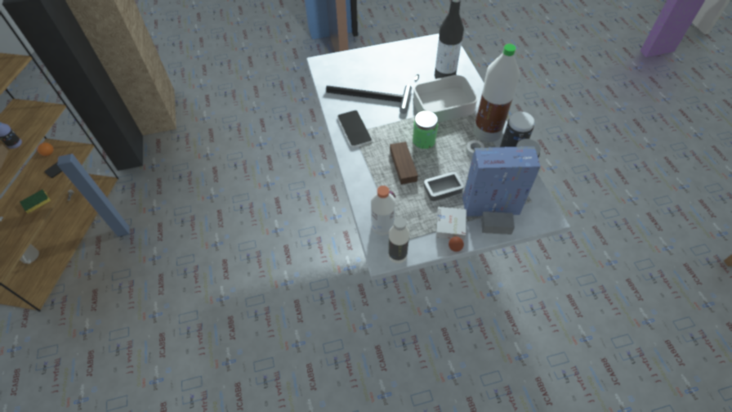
> Tell me how far into the scene the box seen at (451, 223) sits, measured from the camera.
[A] 4.48 meters
[B] 2.39 meters
[C] 1.28 meters
[C] 1.28 meters
> Tell me how far into the scene the surface at (699, 329) sits, measured from the camera.
[A] 12.91 meters
[B] 3.84 meters
[C] 7.04 meters
[D] 2.09 meters
[D] 2.09 meters
> Tell me how far into the scene the bottle seen at (497, 96) sits, measured from the camera.
[A] 2.05 meters
[B] 1.33 meters
[C] 0.86 meters
[B] 1.33 meters
> Tell me how far into the scene the jar seen at (425, 130) sits, measured from the camera.
[A] 1.40 meters
[B] 0.31 meters
[C] 0.66 meters
[A] 1.40 meters
> Tell me how far into the scene the surface at (465, 217) sits, measured from the camera.
[A] 2.25 meters
[B] 0.42 meters
[C] 0.74 meters
[D] 1.29 meters
[D] 1.29 meters
> Tell me how far into the scene the surface at (330, 179) sits, measured from the camera.
[A] 2.60 meters
[B] 0.58 meters
[C] 0.96 meters
[D] 1.58 meters
[A] 2.60 meters
> Depth of the surface at (253, 344) from the viewer?
[A] 2.09 meters
[B] 3.93 meters
[A] 2.09 meters
